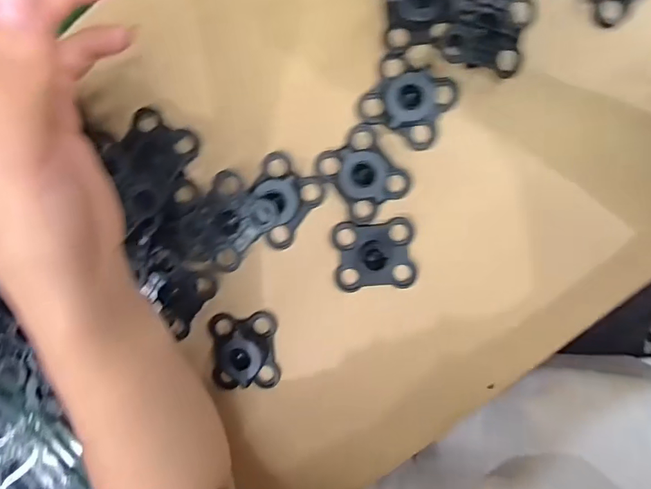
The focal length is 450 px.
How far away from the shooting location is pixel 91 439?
236 millimetres

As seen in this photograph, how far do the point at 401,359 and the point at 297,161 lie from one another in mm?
168

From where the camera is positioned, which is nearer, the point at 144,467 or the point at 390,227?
the point at 144,467

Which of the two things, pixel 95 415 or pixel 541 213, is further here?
pixel 541 213

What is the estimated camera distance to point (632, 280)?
0.319 meters

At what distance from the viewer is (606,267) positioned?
32.1 centimetres

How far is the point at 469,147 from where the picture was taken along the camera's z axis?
32.1 cm

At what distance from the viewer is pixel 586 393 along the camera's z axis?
0.994ft

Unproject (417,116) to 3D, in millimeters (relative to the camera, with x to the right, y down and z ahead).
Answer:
(61, -85, 302)

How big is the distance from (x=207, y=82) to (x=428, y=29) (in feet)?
0.525

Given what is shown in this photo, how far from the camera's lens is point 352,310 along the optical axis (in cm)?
34.0

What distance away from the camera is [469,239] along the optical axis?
1.088 feet

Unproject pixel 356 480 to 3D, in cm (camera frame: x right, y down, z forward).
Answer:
(2.5, 19.4, 37.3)

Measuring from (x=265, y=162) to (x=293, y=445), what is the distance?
225 mm

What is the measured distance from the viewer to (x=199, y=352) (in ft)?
1.152

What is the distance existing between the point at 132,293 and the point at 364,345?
0.183 m

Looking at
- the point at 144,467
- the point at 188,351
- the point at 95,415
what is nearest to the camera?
the point at 95,415

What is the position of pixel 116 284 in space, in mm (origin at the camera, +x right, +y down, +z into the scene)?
(-94, 18, 204)

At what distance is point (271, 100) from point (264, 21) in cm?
5.6

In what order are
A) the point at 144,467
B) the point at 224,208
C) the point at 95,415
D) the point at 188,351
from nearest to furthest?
1. the point at 95,415
2. the point at 144,467
3. the point at 224,208
4. the point at 188,351

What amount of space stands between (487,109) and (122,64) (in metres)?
0.258

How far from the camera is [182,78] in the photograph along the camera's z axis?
0.327 metres

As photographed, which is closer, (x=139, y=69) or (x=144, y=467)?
(x=144, y=467)
